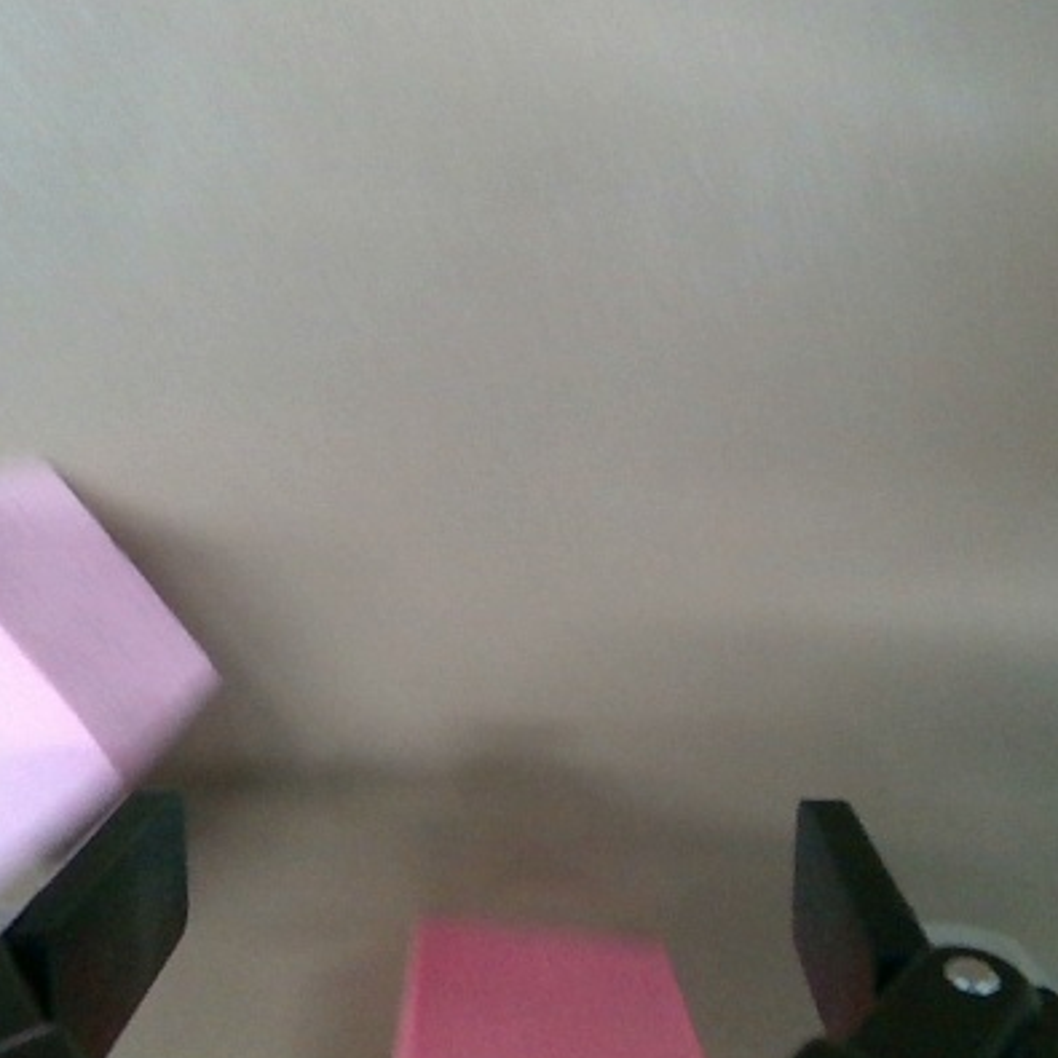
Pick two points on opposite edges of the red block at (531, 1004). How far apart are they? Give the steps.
True span ≈ 6.0 cm
Opposite edges: (403, 1004), (687, 1004)
Span in the image = 687 − 403 = 284 px
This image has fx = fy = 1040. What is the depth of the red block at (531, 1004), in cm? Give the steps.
Depth = focal length × true span ÷ span in the image = 1040 × 6.0 ÷ 284 = 22.0 cm
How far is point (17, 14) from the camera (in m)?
0.219
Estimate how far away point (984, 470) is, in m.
0.241
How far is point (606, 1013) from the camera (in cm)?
21.2
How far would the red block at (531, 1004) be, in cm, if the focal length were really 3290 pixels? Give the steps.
Depth = focal length × true span ÷ span in the image = 3290 × 6.0 ÷ 284 = 69.5 cm
